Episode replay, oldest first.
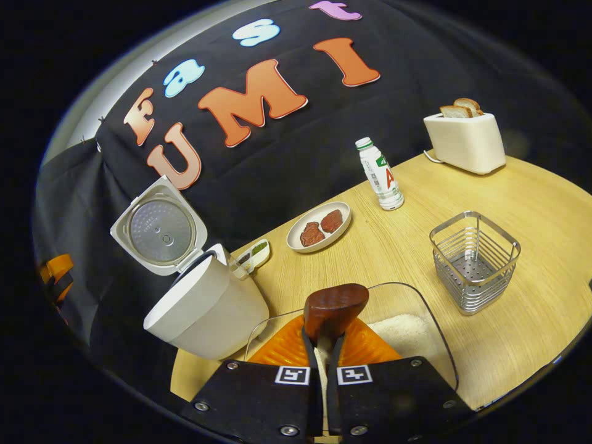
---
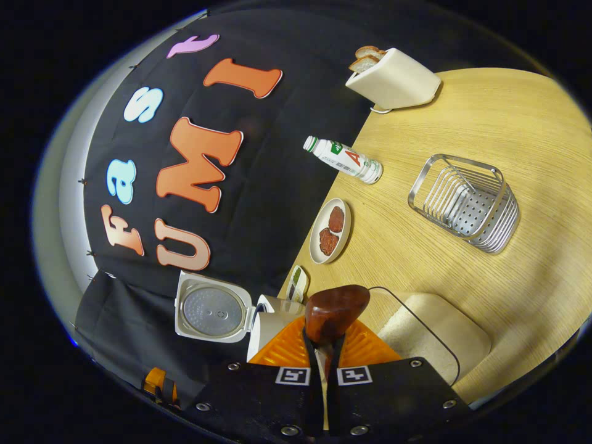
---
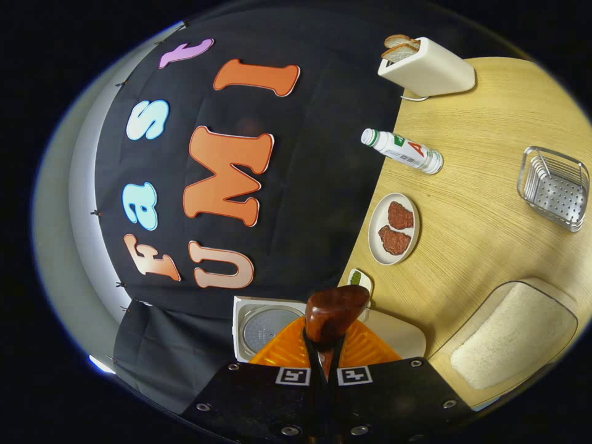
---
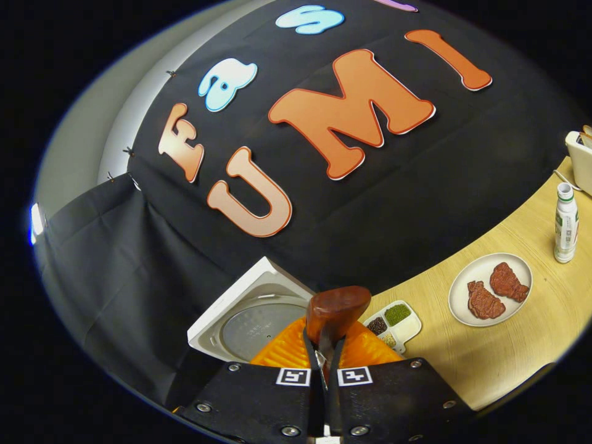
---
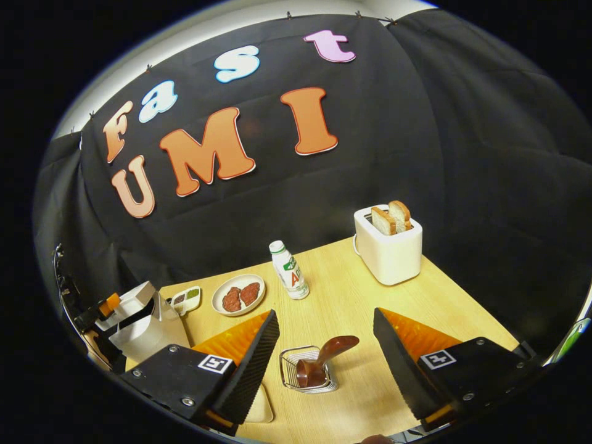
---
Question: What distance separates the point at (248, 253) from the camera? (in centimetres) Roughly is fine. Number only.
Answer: 85

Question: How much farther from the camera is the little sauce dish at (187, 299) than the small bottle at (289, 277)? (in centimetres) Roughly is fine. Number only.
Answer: 16

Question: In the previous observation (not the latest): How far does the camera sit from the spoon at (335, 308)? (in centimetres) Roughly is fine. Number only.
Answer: 8

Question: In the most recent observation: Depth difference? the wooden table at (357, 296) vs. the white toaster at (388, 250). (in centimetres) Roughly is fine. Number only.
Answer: 6

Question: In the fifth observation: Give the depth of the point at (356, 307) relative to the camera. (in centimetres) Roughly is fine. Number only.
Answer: 42

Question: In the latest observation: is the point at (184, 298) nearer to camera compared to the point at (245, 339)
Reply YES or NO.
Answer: NO

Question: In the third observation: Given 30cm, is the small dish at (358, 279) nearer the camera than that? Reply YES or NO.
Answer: NO

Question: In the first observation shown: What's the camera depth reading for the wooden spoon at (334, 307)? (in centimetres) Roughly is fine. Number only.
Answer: 8

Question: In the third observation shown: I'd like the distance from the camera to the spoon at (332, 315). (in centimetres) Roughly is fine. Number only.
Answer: 8

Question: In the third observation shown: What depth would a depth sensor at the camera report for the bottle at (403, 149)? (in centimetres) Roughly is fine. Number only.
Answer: 32

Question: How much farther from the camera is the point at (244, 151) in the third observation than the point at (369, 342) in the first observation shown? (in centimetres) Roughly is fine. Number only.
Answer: 54

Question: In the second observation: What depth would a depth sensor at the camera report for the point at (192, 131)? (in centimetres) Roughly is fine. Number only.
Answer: 60

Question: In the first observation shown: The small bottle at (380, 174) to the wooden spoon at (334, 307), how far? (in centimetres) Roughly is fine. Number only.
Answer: 39

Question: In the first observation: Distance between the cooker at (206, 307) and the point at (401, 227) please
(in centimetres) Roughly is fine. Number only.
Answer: 40

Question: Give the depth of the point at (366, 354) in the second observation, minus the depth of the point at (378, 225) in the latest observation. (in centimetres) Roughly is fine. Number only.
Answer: -38

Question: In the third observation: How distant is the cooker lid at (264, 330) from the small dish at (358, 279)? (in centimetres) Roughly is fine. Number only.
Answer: 35

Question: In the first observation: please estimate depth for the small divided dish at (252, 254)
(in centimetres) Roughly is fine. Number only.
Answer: 67

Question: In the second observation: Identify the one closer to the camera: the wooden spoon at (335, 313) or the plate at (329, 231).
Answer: wooden spoon

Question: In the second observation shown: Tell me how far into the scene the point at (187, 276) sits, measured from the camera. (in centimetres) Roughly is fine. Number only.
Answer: 45

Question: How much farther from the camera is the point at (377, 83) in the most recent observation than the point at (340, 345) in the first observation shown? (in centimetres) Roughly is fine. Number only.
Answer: 48

